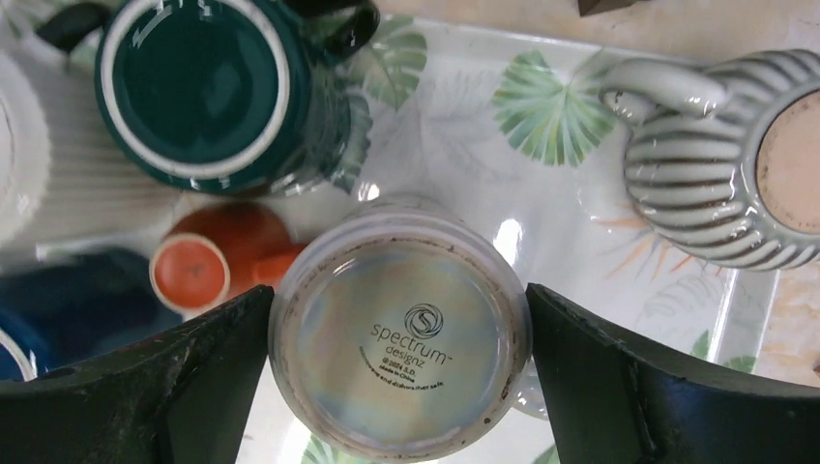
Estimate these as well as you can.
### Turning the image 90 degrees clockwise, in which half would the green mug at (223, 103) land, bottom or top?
Top.

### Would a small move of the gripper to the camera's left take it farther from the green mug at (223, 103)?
No.

